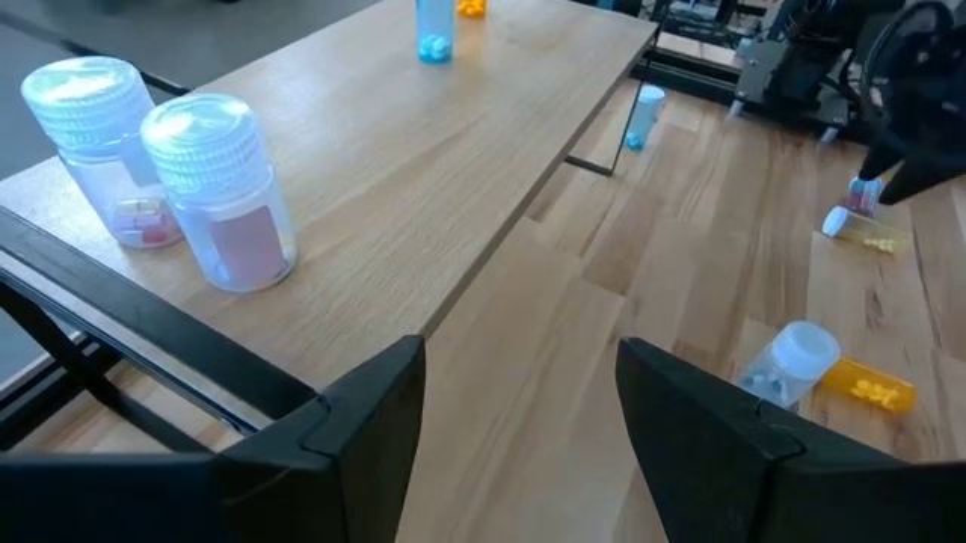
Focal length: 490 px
Query: left/right + up/down from the gripper axis to the white-capped bottle near (85, 92)
(in inches) Tell me briefly.
Result: 5 inches left and 2 inches up in the tool frame.
Query: How far am I from the yellow bottle near (861, 382), measured at the fingertips (inches)? Tell me briefly.
Result: About 13 inches.
Query: depth of the white-capped bottle near (85, 92)
(in inches) Tell me briefly.
Result: Approximately 6 inches.
